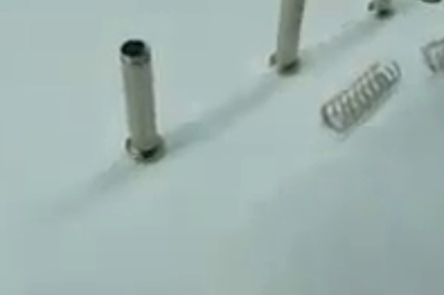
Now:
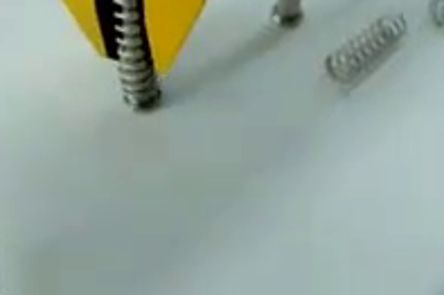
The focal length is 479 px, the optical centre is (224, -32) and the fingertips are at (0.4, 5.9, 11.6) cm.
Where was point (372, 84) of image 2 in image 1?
[367, 130]
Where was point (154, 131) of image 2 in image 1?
[155, 180]
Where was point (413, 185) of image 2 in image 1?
[408, 226]
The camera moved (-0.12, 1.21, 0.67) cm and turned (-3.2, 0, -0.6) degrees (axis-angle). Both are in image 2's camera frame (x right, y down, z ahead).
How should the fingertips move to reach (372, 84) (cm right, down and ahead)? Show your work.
In image 1: (367, 130)
Lens distortion: too large to triangulate
Depth ≈ 20.9 cm
Right of the camera ≈ 6.8 cm
Down from the camera ≈ 5.4 cm
From the fingertips = (right, down, depth) - fingertips = (6.8, 5.4, 20.9) - (0.4, 5.9, 11.6) = (6.4, -0.5, 9.3) cm
Between the fingers? no
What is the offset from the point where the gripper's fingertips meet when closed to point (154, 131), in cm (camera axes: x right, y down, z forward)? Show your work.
In image 1: (155, 180)
Lens distortion: too large to triangulate
Depth ≈ 18.1 cm
Right of the camera ≈ -2.8 cm
Down from the camera ≈ 6.5 cm
From the fingertips = (right, down, depth) - fingertips = (-2.8, 6.5, 18.1) - (0.4, 5.9, 11.6) = (-3.2, 0.6, 6.5) cm
Between the fingers? no
